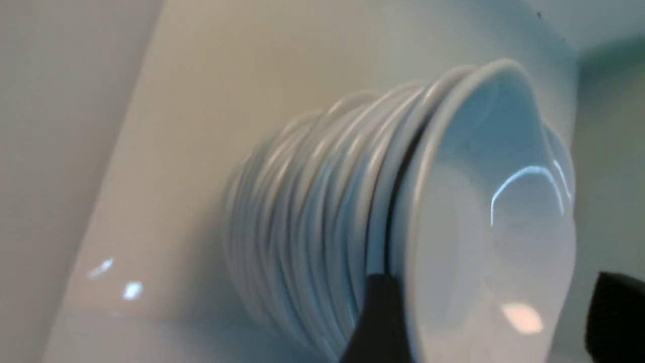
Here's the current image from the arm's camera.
[request] Depth of the surface at column 496, row 134 from the viewer?
[reply] About 189 millimeters from the camera.
[request] Given the surface at column 140, row 262 and the surface at column 385, row 160, return the one farther from the camera.
[reply] The farther one is the surface at column 140, row 262.
[request] distance camera the surface at column 216, row 231
[reply] About 244 millimeters.
[request] Depth of the surface at column 408, row 42 from the viewer?
[reply] About 340 millimeters from the camera.
[request] How far does the surface at column 511, row 292 lie from the point of view of this shot?
[reply] About 197 millimeters.
[request] depth of the surface at column 503, row 198
[reply] Close to 200 millimeters.
[request] Report the point-to-point distance between the surface at column 503, row 198 and the surface at column 408, row 42.
[reply] About 181 millimeters.
